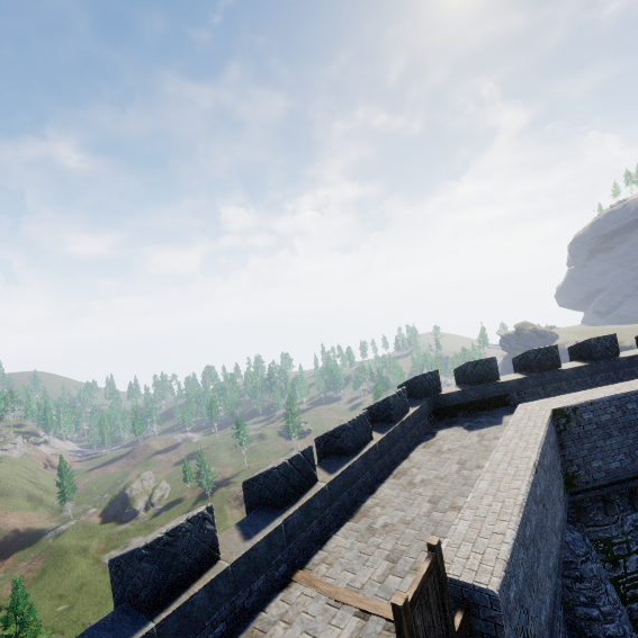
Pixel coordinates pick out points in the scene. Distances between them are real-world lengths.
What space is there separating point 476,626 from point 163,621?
4412mm

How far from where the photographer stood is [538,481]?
8009mm

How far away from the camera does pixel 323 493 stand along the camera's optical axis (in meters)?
8.51

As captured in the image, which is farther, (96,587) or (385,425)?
(96,587)

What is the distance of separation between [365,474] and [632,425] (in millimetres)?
8904

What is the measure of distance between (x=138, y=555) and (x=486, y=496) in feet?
20.2

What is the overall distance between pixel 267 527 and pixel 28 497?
4030 inches

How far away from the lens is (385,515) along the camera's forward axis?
8.85 meters

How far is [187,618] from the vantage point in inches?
219

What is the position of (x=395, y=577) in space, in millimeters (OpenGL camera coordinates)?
(1413, -4811, -6814)

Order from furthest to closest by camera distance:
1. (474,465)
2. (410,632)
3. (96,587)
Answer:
(96,587)
(474,465)
(410,632)

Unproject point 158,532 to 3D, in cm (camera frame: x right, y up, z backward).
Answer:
(-264, -353, -597)

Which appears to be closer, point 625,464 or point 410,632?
point 410,632

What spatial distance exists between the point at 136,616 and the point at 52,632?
2329 inches

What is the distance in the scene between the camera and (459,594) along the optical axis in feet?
17.0

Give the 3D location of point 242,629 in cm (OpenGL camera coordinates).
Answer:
(-129, -524, -617)

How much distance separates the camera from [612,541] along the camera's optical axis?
39.5 ft

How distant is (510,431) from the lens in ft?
33.0

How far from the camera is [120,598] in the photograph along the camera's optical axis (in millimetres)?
5896

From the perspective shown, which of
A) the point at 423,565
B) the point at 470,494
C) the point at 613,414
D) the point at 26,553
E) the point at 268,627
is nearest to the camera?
the point at 423,565

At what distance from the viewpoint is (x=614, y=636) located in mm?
10298

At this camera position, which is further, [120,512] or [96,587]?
[120,512]

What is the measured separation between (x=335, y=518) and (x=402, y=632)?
5360 mm
